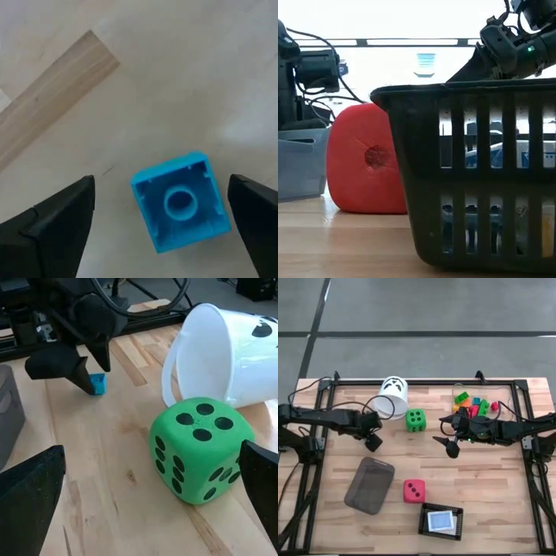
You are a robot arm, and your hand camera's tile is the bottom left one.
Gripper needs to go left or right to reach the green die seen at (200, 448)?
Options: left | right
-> right
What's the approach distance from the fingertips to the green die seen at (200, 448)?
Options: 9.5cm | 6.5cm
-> 9.5cm
